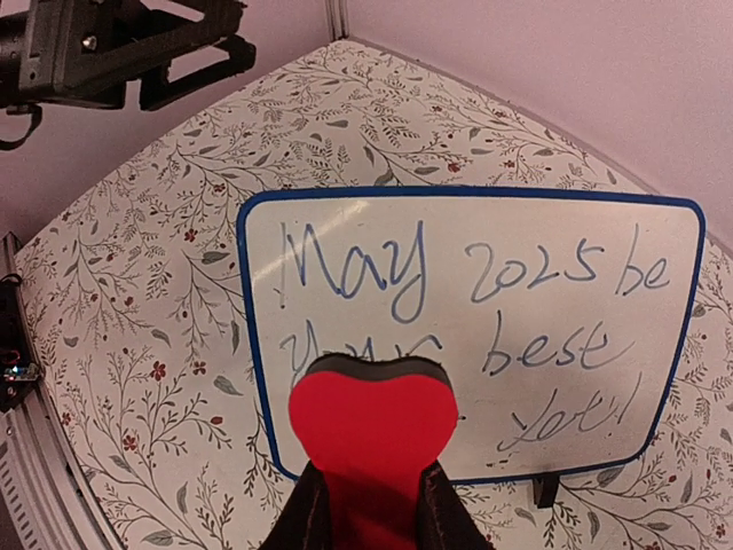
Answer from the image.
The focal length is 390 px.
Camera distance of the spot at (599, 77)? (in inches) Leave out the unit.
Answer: 16.1
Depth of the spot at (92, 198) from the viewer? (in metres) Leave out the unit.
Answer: 0.473
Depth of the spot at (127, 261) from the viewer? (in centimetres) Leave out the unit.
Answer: 40.5
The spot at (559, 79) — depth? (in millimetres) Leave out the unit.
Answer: 460
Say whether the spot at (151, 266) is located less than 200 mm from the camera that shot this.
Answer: nope
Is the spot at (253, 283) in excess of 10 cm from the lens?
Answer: yep
